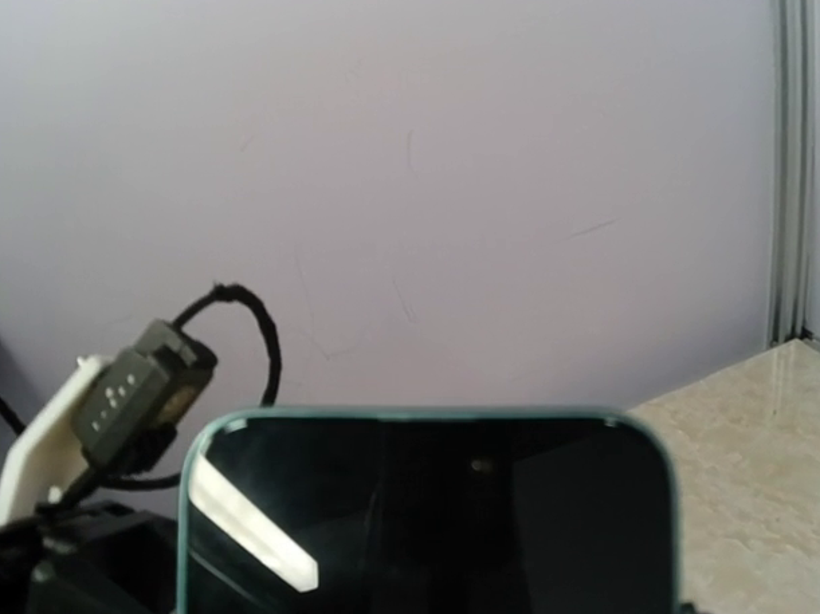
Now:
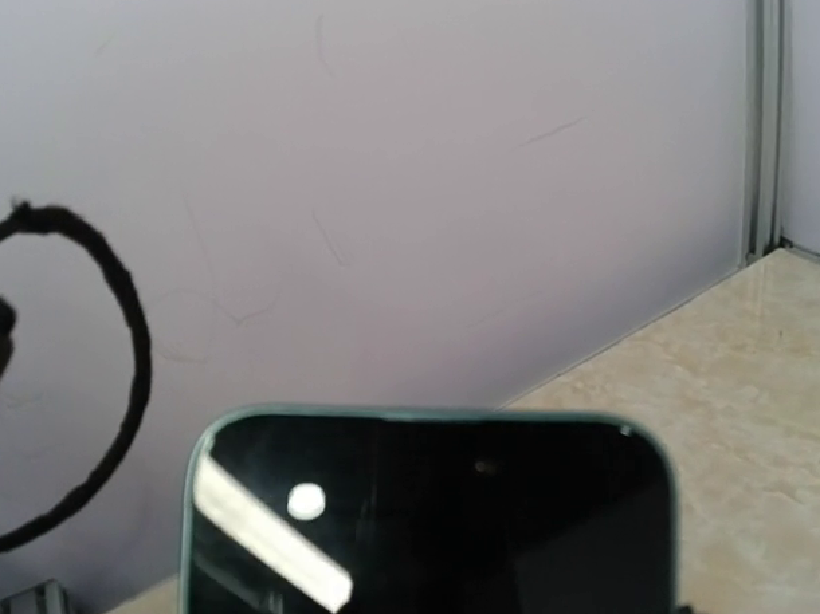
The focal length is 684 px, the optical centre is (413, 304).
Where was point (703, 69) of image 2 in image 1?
[728, 181]
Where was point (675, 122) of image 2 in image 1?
[700, 226]
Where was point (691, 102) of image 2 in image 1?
[716, 209]
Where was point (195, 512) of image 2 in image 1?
moved
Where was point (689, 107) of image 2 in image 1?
[713, 214]
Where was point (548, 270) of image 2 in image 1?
[580, 341]
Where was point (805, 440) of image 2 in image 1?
[769, 501]
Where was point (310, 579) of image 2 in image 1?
moved
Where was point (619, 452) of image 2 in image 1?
on the gripper
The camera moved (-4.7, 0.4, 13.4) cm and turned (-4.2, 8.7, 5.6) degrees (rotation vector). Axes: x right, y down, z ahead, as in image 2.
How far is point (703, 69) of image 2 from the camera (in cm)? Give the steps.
In image 1: (728, 181)
Lens distortion: too large to triangulate
Estimated depth ≈ 53.5 cm
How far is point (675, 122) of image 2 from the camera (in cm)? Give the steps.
In image 1: (700, 226)
Lens distortion: too large to triangulate
Estimated depth ≈ 54.6 cm
